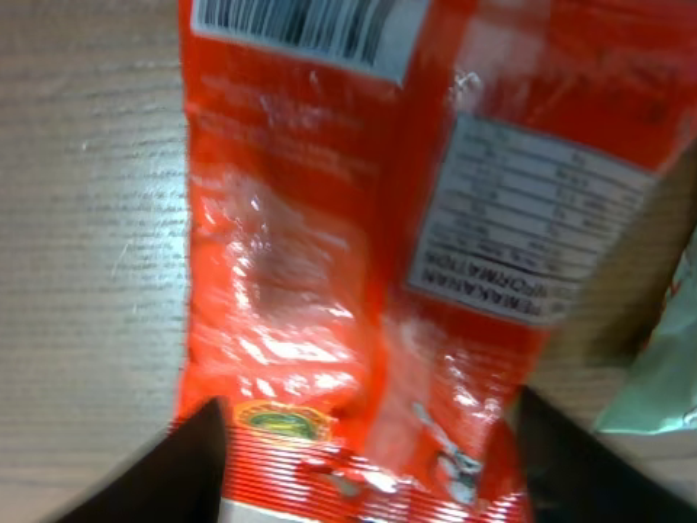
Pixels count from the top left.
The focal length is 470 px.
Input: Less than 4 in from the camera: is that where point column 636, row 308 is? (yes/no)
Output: No.
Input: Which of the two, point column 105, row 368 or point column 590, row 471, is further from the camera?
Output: point column 105, row 368
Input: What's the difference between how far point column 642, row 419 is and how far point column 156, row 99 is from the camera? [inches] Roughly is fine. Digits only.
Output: 1
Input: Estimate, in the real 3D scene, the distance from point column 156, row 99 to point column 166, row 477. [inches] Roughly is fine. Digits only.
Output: 4
